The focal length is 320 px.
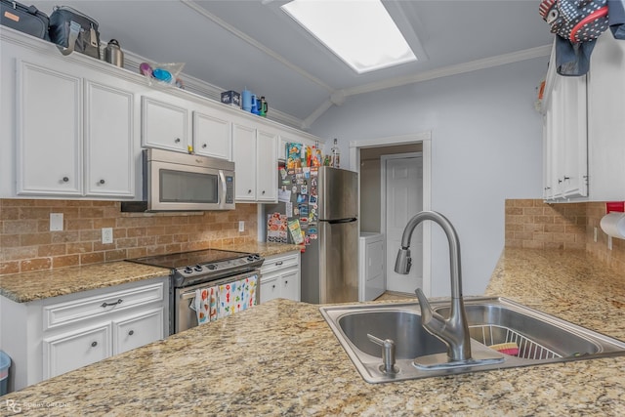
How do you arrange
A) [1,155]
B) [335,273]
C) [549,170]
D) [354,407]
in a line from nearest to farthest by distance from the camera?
[354,407] < [1,155] < [549,170] < [335,273]

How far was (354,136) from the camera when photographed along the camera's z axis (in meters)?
3.97

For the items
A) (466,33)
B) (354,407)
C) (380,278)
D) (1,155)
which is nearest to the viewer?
(354,407)

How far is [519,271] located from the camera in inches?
73.5

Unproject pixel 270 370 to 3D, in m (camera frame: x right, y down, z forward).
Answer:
(-0.09, 0.37, 0.74)

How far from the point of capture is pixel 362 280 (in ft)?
13.4

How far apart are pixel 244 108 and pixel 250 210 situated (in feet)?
3.44

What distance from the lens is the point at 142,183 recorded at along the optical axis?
2205 millimetres

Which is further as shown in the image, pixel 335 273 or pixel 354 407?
pixel 335 273

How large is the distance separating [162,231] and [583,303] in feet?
8.69

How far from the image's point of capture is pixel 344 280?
348cm

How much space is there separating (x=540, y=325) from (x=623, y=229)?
73cm

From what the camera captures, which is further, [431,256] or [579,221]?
[431,256]

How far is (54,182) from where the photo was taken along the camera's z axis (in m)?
1.76

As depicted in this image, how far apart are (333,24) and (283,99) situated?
1309 millimetres

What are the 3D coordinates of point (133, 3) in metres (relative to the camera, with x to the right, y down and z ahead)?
(-1.17, -1.34, 2.11)

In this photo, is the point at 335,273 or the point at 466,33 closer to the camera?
the point at 466,33

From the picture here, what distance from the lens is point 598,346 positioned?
865 mm

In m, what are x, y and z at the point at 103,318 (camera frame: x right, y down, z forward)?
(-1.14, 0.60, 1.76)

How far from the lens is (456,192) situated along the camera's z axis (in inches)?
132

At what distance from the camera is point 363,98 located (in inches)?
154

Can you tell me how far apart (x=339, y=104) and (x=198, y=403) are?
385cm

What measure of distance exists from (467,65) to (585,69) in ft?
7.74
